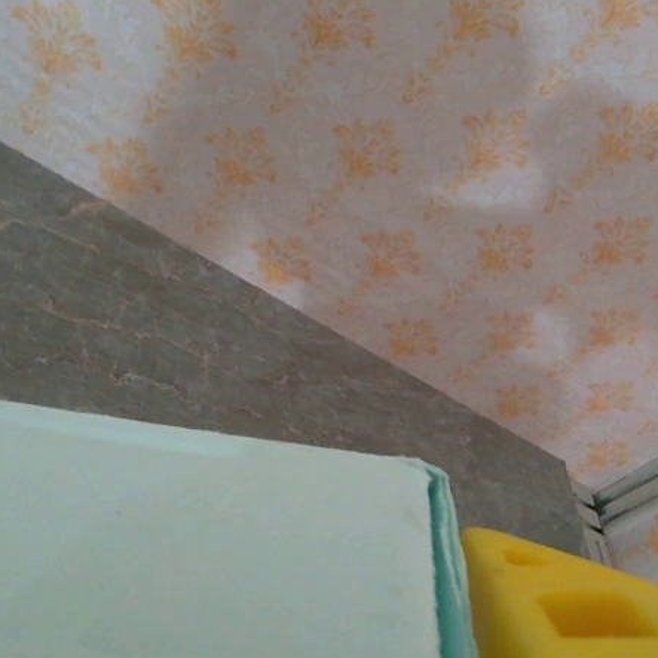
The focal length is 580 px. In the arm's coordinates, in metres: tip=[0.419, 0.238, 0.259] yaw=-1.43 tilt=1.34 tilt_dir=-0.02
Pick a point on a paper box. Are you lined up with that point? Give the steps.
Paper box: at (146, 551)
Going straight down, the gripper lands at: (360, 555)
Offset right in the picture: about -0.035 m
Offset up in the picture: about -0.013 m
Picture right, in the arm's axes = (cos(yaw), sin(yaw)) = (cos(-1.43), sin(-1.43)) = (0.140, -0.990)
Picture up, in the arm's axes = (-sin(yaw), cos(yaw)) = (0.990, 0.140)
Move = offset right * picture right + offset up * picture up = -0.035 * (0.140, -0.990) + (-0.013) * (0.990, 0.140) = (-0.018, 0.033) m
Target = tip + move = (0.419, 0.238) + (-0.018, 0.033) = (0.401, 0.271) m
Distance to move = sqrt((-0.018)^2 + 0.033^2) = 0.038 m
Lined up (within 0.02 m)? 0.038 >= 0.02, so no
